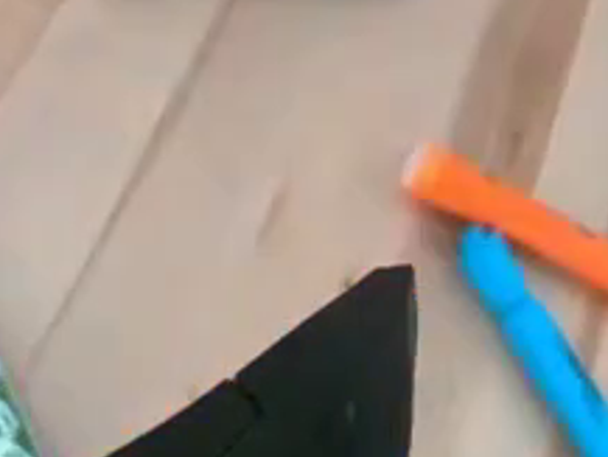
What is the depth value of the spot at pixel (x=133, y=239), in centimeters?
~29.3 centimeters.

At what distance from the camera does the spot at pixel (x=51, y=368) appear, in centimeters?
~27.7 centimeters.

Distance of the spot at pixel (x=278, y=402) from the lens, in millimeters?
~73 millimeters.

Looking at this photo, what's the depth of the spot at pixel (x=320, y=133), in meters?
~0.320 meters.

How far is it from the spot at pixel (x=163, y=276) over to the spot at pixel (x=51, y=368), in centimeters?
~4.0 centimeters.

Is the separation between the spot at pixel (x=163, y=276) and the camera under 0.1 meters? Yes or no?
No.

